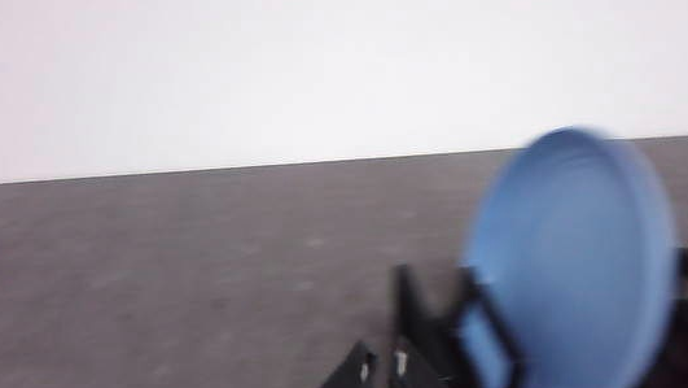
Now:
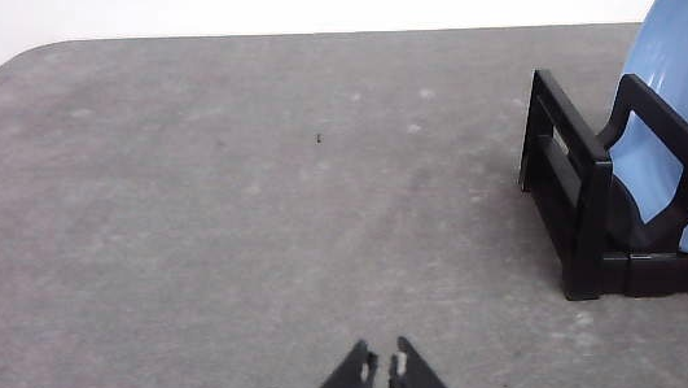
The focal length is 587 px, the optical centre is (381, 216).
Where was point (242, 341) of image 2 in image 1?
out of view
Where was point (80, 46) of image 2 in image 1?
out of view
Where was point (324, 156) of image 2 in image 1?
[226, 325]
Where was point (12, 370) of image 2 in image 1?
out of view
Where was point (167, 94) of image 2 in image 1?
[70, 255]
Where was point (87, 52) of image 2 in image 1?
out of view
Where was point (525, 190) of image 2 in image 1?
hidden
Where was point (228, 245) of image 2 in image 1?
out of view
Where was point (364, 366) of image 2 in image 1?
on the gripper
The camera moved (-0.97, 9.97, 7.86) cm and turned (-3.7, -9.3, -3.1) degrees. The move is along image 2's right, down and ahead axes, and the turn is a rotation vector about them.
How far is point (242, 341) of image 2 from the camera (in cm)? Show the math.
Same point in image 1: out of view, so can't triangulate
Depth by eye ≈ 28.3 cm
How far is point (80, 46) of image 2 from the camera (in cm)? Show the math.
Same point in image 1: out of view, so can't triangulate
Depth by eye ≈ 68.5 cm
